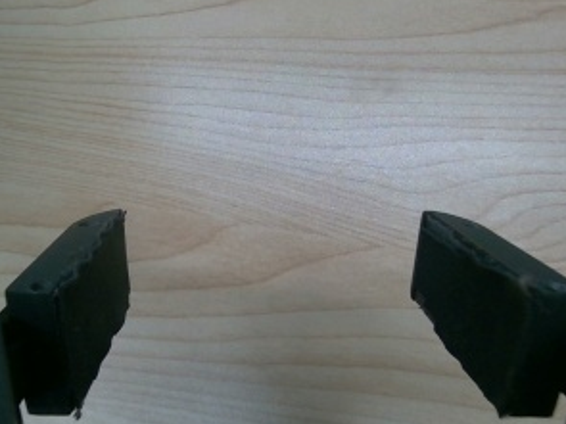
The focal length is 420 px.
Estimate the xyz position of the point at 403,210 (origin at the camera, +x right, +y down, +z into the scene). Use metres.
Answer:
(0.044, -0.001, 0.160)

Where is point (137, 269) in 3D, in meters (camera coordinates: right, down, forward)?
(-0.060, 0.024, 0.165)

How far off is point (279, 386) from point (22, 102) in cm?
16.4

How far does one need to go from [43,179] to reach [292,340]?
12.5cm

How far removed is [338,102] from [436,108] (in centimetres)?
3.6

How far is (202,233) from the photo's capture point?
16.4cm

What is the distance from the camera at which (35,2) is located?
177mm

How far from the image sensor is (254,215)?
0.164 m

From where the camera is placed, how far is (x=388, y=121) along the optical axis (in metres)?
0.163

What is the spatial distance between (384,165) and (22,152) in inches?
6.05

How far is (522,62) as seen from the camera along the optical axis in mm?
162

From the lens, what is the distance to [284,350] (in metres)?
0.160

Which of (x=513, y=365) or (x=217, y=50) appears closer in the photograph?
(x=513, y=365)

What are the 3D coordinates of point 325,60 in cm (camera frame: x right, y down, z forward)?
(1.6, -5.9, 16.6)

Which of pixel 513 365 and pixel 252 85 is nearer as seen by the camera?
pixel 513 365

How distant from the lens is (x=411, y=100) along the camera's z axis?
0.163 meters

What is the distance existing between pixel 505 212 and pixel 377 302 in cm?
5.6

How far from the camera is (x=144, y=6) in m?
0.173

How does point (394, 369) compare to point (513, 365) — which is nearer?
point (513, 365)

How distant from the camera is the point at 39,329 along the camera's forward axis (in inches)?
2.47

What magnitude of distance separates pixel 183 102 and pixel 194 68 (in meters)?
0.015
